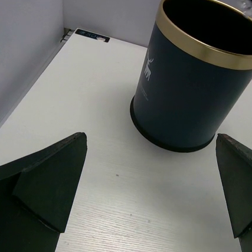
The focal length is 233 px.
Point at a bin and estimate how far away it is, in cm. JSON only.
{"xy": [192, 99], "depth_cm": 42.5}
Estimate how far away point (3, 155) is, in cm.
42.5
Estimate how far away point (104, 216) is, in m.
0.400
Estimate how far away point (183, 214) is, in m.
0.438
